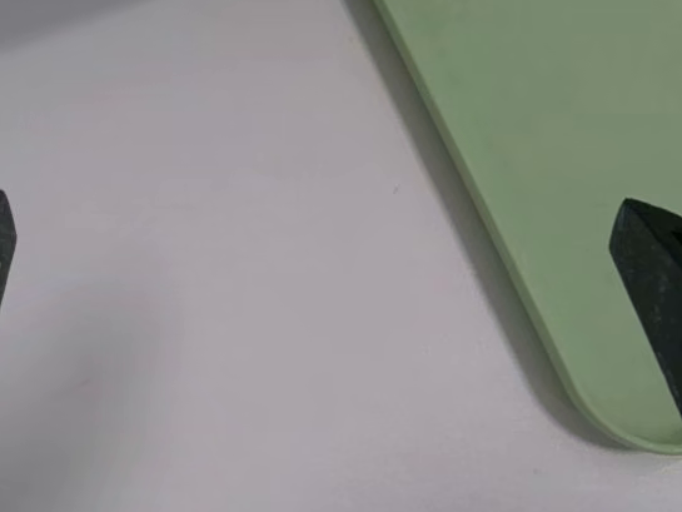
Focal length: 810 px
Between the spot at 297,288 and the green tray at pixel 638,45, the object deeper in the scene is the green tray at pixel 638,45.
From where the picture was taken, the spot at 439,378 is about 276 millimeters away.
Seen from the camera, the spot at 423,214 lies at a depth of 291 millimeters.
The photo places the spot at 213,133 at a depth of 287 millimeters.
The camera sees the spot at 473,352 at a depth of 280 millimeters.
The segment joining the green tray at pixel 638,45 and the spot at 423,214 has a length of 113 millimeters.
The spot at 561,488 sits 272 millimeters from the camera.
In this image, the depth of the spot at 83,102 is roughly 282 millimeters.
